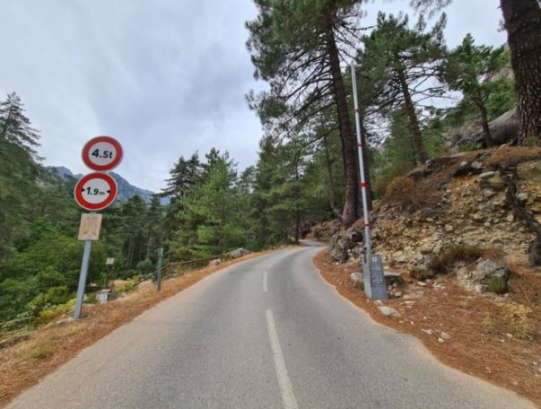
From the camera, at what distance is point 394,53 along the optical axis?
9938mm

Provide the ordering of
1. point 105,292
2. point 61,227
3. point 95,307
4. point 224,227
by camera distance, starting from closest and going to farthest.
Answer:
point 95,307 < point 105,292 < point 224,227 < point 61,227

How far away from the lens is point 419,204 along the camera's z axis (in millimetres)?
7414

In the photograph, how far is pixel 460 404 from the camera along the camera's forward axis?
2.16 m

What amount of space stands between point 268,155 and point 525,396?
38.9 feet

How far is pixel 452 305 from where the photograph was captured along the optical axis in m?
4.23

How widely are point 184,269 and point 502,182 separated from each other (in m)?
16.8

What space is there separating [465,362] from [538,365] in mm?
719

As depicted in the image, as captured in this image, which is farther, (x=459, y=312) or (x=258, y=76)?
(x=258, y=76)

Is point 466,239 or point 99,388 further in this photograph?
point 466,239

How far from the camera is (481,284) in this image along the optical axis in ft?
14.5

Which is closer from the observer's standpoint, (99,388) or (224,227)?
(99,388)

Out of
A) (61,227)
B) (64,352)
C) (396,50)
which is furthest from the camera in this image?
(61,227)

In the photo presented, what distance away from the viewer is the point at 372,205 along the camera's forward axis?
1282 cm

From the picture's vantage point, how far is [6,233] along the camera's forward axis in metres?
12.7

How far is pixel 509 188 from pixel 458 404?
5.58 m

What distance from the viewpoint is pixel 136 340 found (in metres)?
3.53

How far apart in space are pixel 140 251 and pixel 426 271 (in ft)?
186

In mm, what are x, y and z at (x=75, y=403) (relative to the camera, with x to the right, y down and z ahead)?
(-1804, 1841, 2119)

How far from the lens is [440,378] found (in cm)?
256

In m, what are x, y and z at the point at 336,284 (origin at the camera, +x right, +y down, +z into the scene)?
(2.08, 2.52, 7.18)

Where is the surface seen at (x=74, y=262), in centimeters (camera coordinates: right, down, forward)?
(-1800, 530, 2095)

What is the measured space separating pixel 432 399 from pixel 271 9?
12035 millimetres
